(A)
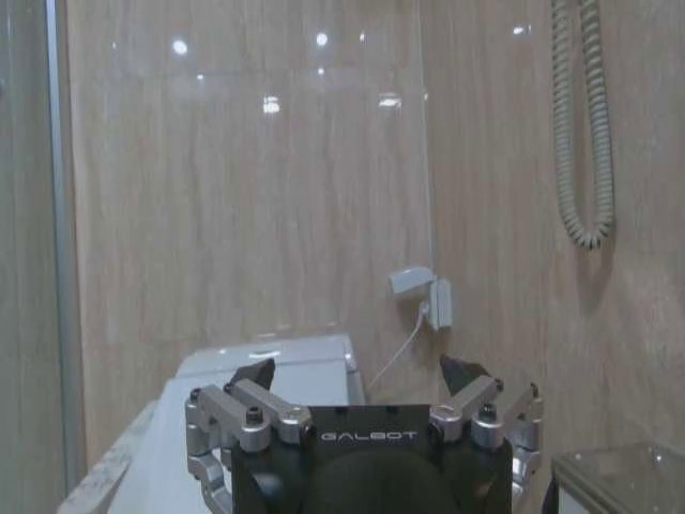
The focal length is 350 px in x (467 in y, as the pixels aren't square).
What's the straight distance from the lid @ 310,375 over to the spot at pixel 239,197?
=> Approximately 53.2 cm
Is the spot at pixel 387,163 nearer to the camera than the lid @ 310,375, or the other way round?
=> The lid @ 310,375
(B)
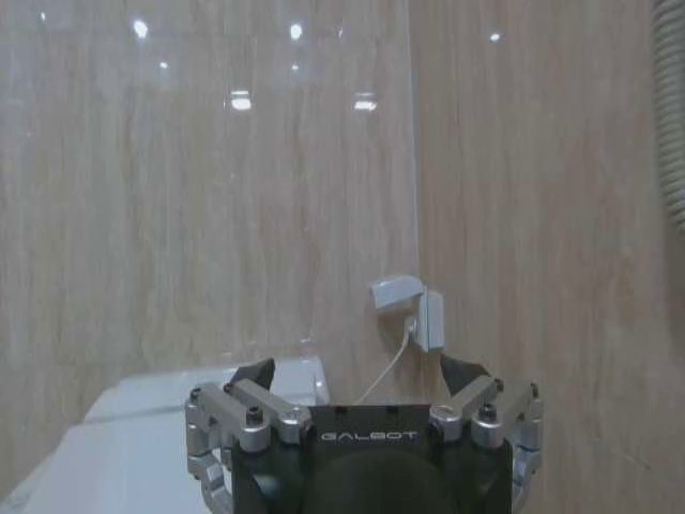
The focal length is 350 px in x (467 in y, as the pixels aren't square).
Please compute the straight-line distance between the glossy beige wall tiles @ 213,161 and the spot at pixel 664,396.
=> Approximately 85.1 cm
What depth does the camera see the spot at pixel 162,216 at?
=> Approximately 81.8 cm
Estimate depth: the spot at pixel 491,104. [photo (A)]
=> Approximately 65.7 cm
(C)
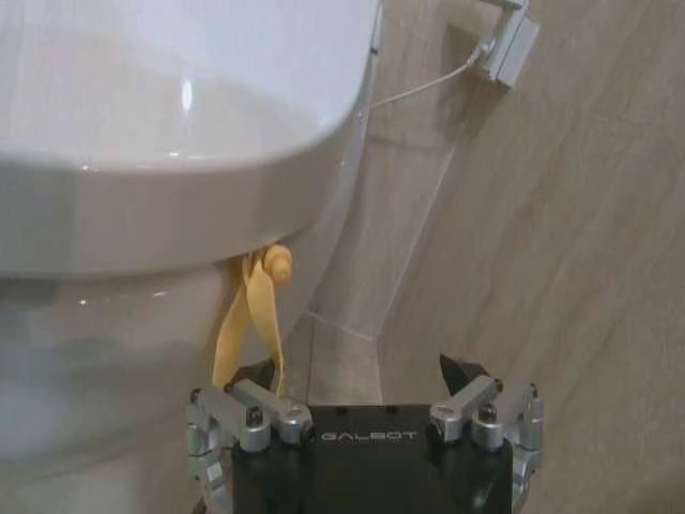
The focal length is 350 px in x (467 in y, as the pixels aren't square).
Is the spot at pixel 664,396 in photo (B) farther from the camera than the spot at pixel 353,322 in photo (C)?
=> No
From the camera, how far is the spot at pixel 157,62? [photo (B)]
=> Approximately 82.8 cm
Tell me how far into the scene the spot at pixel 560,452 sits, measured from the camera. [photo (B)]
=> Approximately 44.0 cm
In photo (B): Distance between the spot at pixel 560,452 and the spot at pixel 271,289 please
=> Approximately 61.4 cm
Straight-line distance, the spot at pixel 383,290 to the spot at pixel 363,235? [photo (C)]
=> Approximately 13.4 cm
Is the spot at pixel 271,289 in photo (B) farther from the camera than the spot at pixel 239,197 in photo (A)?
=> No
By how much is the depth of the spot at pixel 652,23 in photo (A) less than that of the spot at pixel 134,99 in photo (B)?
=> 49.3 cm
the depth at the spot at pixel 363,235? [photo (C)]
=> Approximately 85.4 cm
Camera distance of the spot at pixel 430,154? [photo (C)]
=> Approximately 80.5 cm
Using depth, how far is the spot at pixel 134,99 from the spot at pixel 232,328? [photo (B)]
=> Approximately 47.5 cm
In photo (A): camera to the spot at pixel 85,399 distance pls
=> Approximately 93.9 cm
